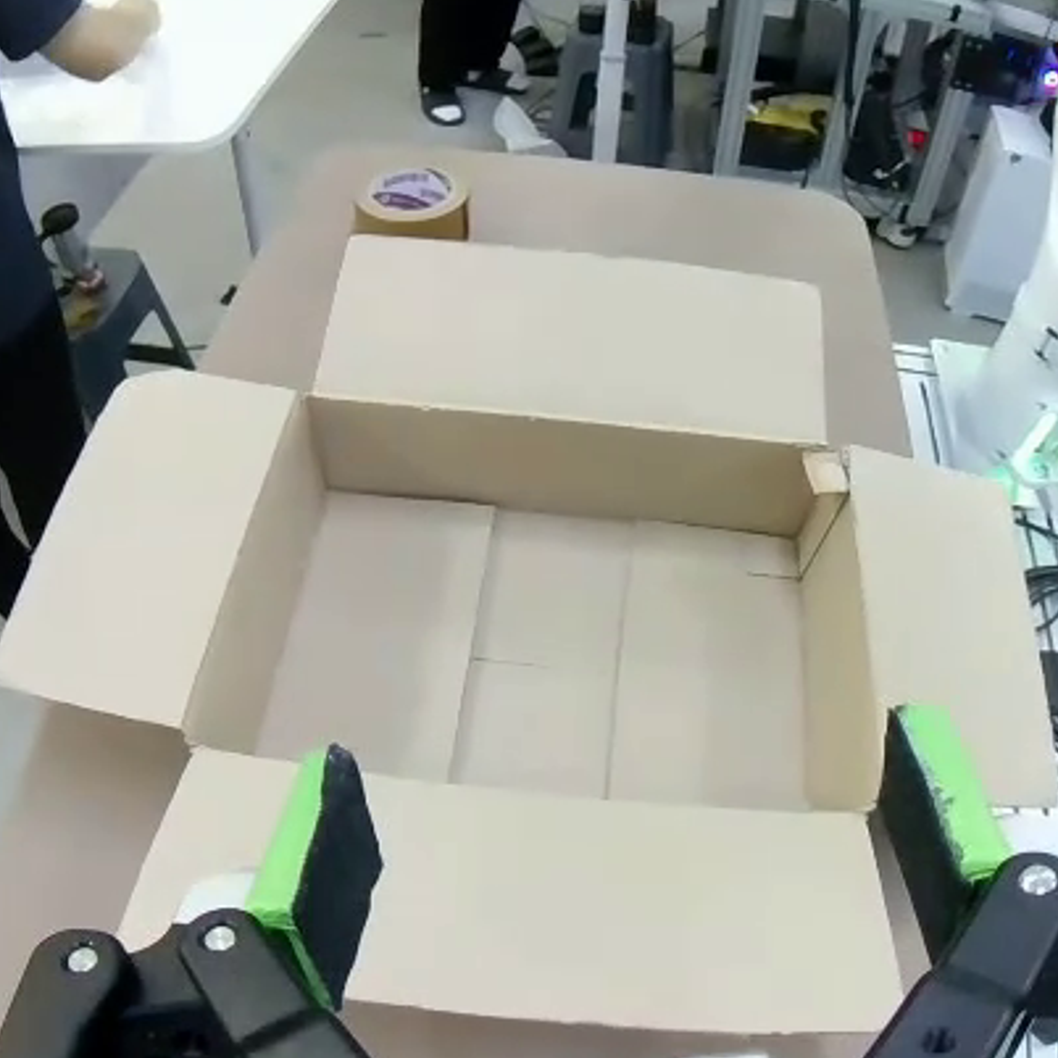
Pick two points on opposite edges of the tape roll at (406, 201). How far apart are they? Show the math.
True size: about 10.2 cm
Opposite edges: (356, 203), (467, 203)
Size in pixels = 467 - 356 = 111 px
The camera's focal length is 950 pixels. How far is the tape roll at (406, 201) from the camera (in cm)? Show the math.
Depth = focal length * true size / size in pixels = 950 * 10.2 / 111 = 87.3 cm
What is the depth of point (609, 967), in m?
0.362
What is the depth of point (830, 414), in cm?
76.3
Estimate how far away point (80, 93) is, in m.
1.109
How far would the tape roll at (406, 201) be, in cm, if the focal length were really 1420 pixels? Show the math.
Depth = focal length * true size / size in pixels = 1420 * 10.2 / 111 = 130.5 cm
